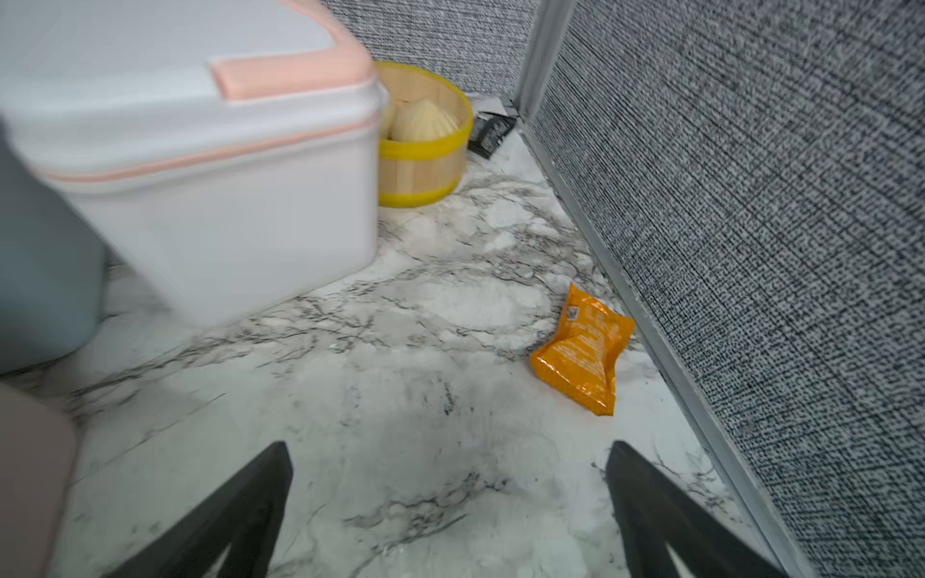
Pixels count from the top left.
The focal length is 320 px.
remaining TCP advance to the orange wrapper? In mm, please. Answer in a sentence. Looking down the gripper's axis, the fingertips are behind the orange wrapper by 139 mm.
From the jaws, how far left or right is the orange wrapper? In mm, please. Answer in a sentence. To be in line with the orange wrapper, the fingertips should slide 100 mm to the right.
